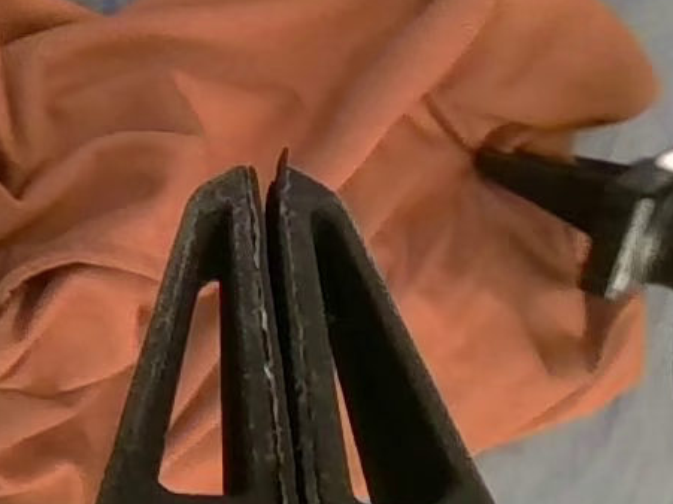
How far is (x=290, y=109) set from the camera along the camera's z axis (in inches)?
13.18

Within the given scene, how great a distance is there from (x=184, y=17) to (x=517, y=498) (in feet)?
1.149

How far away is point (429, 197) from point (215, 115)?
0.425ft

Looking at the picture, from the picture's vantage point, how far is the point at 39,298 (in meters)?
0.253

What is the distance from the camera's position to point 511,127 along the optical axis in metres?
0.432

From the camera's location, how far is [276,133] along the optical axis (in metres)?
0.331

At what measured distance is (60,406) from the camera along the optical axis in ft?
0.888

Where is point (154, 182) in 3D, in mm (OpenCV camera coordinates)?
(-52, -19, 266)

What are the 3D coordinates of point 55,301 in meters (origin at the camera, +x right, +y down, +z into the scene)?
(-0.075, 0.013, 0.251)

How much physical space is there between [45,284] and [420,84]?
0.157 m

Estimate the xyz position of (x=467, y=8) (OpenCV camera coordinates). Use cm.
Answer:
(4.5, -8.9, 36.3)

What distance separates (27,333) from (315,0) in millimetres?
175

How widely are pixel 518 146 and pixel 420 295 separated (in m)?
0.083

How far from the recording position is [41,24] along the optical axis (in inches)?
11.45

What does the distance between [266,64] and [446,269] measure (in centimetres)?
12.3

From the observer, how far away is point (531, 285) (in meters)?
0.454

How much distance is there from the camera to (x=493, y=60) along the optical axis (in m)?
0.409

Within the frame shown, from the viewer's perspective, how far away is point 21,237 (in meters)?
0.256
